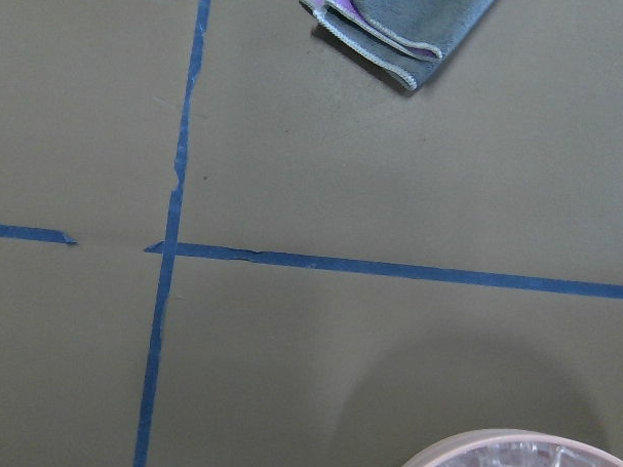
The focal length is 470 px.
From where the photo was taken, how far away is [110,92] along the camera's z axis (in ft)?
1.257

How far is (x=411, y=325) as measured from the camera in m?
0.359

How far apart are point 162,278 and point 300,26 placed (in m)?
0.230

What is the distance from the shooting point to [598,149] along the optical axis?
0.368 metres

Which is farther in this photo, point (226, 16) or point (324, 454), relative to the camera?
point (226, 16)

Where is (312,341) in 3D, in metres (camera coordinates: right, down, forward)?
(0.001, 0.082, 0.360)

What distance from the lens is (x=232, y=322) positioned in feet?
1.189

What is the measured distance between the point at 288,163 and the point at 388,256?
10.6 cm

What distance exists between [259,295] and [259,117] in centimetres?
14.0

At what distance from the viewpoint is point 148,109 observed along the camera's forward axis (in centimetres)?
38.1

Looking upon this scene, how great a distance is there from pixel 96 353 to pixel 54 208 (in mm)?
119

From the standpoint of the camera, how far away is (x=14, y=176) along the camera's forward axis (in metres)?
0.378

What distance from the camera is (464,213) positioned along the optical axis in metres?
0.366

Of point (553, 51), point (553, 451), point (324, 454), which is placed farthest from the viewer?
point (553, 51)

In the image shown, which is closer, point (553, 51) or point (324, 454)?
point (324, 454)

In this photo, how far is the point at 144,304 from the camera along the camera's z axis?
36.6 centimetres

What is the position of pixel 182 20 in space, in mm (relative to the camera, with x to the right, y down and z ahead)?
(-106, -175, 388)

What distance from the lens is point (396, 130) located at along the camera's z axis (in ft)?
1.226

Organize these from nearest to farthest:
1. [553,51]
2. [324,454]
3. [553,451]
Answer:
[553,451]
[324,454]
[553,51]

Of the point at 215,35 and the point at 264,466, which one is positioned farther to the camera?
the point at 215,35

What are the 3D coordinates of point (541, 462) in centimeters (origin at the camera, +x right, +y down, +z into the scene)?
(14.1, 14.1, 29.1)

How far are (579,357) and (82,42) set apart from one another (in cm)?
46.2

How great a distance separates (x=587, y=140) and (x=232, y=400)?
339mm
